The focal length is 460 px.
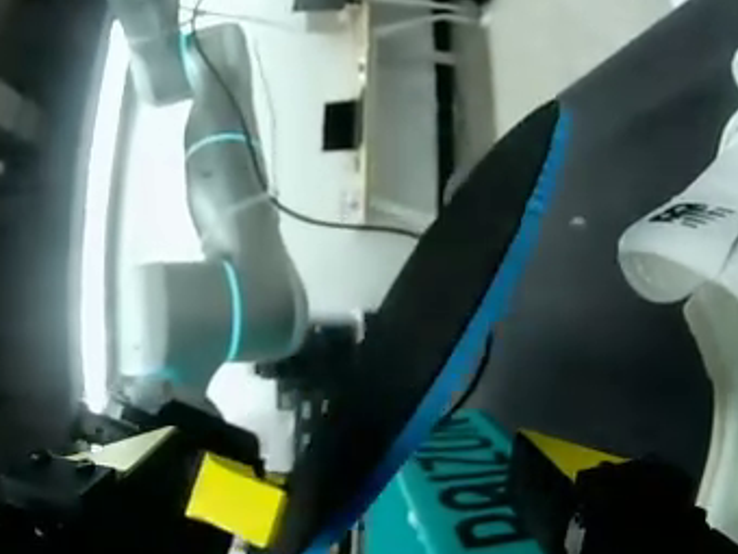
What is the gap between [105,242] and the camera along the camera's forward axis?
2.77 m

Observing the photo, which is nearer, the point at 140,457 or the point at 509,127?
the point at 140,457

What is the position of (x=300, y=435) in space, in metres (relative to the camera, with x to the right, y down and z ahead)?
(-0.429, 1.015, 2.788)

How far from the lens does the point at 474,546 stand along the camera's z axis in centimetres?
30.6

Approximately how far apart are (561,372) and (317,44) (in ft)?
10.67

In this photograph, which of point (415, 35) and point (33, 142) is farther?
point (415, 35)

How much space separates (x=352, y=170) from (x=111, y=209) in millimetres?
1791

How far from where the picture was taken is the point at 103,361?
2.72 m

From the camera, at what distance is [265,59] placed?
3.03 m

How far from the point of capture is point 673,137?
262mm

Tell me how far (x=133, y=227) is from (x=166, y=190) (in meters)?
0.36

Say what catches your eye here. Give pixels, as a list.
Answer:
- insole (413,361)

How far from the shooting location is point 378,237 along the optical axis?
313.5cm

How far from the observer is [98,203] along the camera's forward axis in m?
2.63

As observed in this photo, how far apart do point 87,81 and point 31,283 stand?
1541 mm

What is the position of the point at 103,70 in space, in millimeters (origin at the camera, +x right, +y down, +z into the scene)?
(-1783, -1387, 2485)

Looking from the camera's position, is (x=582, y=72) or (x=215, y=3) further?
(x=215, y=3)

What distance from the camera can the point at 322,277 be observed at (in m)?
3.09
